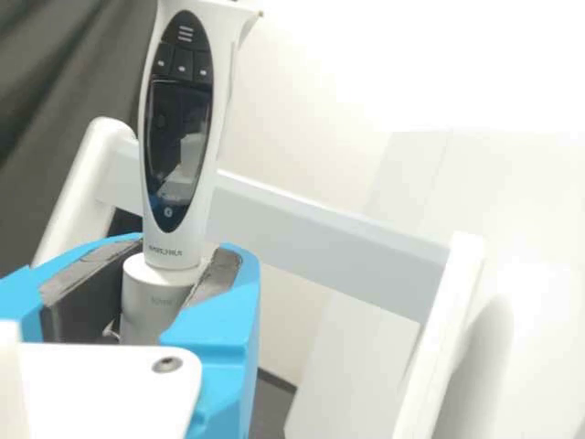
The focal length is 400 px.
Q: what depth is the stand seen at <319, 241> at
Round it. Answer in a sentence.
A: The camera sees the stand seen at <319, 241> at a depth of 10 inches.
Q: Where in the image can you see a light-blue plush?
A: There isn't a light-blue plush in this view.
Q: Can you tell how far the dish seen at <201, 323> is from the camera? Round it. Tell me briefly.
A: I can't spot any dish.
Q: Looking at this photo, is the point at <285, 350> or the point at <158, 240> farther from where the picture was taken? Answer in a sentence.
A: From the camera's viewpoint, the farther of the point at <285, 350> and the point at <158, 240> is the point at <285, 350>.
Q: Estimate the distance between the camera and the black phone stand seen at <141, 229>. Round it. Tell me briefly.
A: I can't spot any black phone stand.
